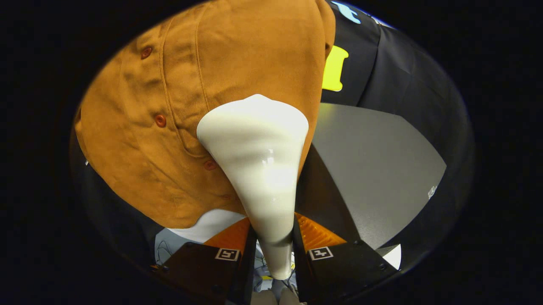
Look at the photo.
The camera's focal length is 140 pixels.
Input: Next, the distance between the grey table at (377, 169) and the hanging orange-brown buttoned corduroy shirt at (191, 84). Roughly is fine. Write numbers in words.
Output: Twenty-five centimetres.
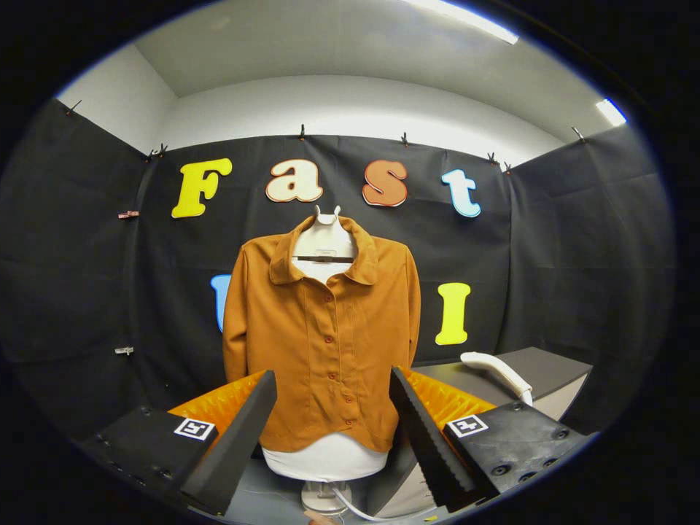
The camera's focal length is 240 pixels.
Input: Next, the distance between pixel (327, 378) and pixel (222, 279). Roughly is fine. Write numbers in words.
Output: Sixty-three centimetres.
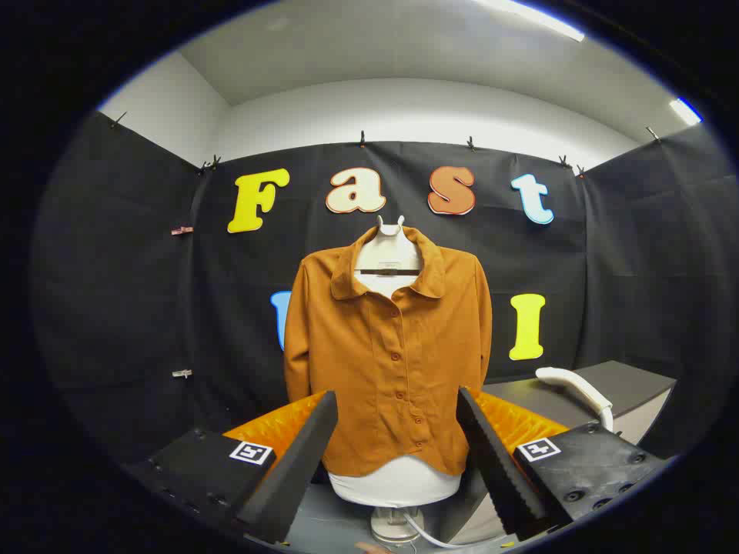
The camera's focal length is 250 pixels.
Input: Next, the distance between pixel (281, 356) and the white garment steamer at (580, 392). Roughly is fine. Write numbers in words.
Output: Ninety-six centimetres.
